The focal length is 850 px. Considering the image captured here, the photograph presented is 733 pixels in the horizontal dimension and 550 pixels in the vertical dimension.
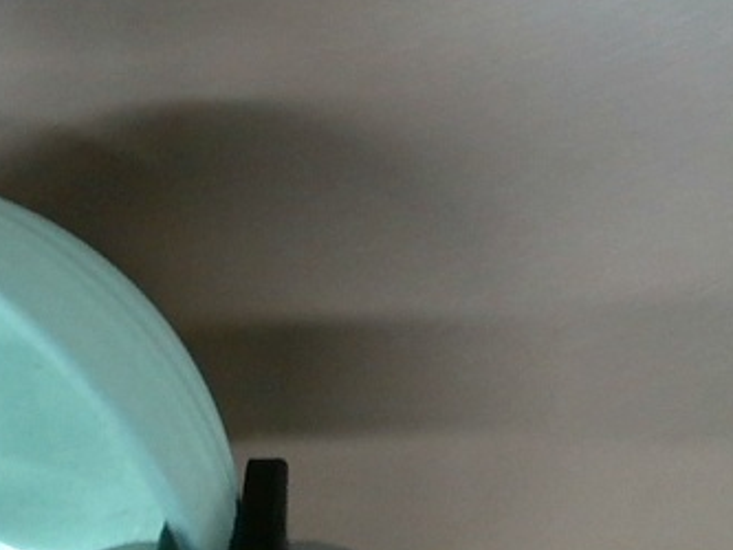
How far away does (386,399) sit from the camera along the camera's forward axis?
0.202 metres

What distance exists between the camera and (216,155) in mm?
179

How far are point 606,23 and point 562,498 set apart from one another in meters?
0.112

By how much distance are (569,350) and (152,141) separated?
10.3cm

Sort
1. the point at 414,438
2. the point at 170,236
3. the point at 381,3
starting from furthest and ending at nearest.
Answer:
the point at 414,438 → the point at 170,236 → the point at 381,3

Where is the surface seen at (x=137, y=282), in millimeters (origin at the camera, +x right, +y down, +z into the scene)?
(-52, 2, 191)

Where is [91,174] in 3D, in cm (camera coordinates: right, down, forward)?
(-6.0, -2.2, 18.1)

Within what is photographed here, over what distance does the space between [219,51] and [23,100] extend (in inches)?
1.74

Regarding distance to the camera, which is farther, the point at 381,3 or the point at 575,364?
the point at 575,364

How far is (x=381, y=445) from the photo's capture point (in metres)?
0.207

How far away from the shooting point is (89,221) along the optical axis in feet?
0.607

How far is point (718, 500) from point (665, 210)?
75mm

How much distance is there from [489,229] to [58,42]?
9.9cm

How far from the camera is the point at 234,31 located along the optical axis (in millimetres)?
168

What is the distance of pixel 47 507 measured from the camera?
182 millimetres

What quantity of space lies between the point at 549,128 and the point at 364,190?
0.040 meters

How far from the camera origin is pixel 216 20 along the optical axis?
6.58 inches

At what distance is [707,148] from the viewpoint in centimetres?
17.8

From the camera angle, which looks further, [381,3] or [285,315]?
[285,315]

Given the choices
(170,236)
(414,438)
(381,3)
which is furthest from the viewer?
(414,438)

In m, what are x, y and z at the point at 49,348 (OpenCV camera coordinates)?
(-0.041, 0.010, 0.109)

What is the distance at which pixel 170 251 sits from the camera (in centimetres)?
18.8

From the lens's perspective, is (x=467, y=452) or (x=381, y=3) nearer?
(x=381, y=3)
